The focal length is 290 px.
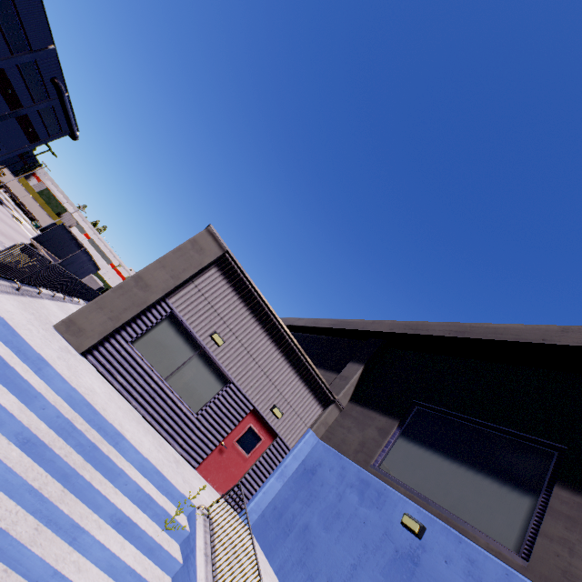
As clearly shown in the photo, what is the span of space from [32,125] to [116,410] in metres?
52.5

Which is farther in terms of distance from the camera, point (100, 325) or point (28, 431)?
point (100, 325)

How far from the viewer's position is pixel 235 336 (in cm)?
983

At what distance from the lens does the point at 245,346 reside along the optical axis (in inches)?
393

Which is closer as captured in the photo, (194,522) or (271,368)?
(194,522)

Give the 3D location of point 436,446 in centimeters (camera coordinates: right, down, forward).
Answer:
(410, 441, 823)

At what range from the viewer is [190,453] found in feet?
29.3

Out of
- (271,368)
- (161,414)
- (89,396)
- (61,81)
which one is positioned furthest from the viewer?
(61,81)

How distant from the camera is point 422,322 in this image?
37.7 feet

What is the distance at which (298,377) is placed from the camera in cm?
1090

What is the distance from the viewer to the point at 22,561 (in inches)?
140

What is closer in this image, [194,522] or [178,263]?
[194,522]

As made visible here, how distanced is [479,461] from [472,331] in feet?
12.8

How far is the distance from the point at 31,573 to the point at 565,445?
9718 millimetres

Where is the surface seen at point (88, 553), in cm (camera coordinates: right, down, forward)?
(-296, 384, 425)

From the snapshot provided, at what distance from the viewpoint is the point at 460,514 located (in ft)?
21.7

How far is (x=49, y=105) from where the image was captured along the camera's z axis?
3862 cm

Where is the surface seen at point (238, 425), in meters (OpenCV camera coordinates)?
(-1.76, 4.52, 9.80)

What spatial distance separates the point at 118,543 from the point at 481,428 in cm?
858

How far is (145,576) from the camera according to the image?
15.1 feet

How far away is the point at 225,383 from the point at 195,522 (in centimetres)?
409

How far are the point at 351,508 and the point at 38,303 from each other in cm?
1034

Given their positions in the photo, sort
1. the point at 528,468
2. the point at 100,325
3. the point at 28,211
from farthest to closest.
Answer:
the point at 28,211
the point at 100,325
the point at 528,468
